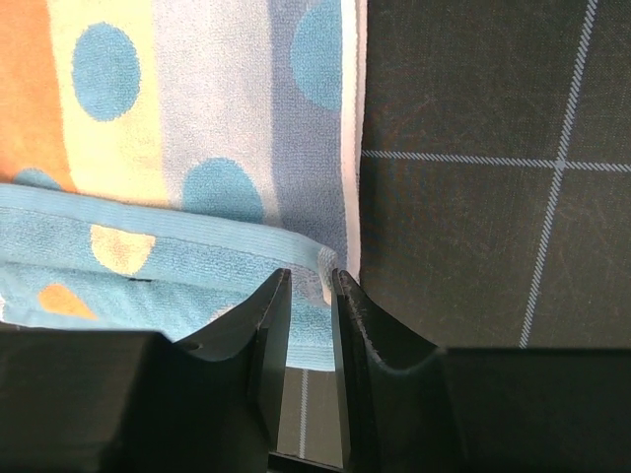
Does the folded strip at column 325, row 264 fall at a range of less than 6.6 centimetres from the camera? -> no
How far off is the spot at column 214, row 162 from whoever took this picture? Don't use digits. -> nineteen centimetres
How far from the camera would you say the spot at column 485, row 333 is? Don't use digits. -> eighteen centimetres
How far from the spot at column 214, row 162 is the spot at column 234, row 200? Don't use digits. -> two centimetres
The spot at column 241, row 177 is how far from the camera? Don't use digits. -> nineteen centimetres
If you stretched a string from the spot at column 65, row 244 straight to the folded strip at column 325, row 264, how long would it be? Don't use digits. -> fifteen centimetres
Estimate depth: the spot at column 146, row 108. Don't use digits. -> nineteen centimetres
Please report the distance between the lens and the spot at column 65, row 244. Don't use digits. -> twenty-one centimetres
